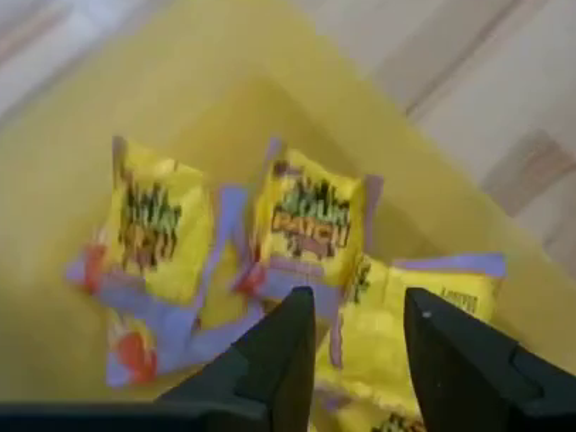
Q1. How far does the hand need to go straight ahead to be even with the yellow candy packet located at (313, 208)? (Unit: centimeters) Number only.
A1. 10.8

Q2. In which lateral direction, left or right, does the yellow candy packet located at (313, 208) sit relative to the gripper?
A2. left

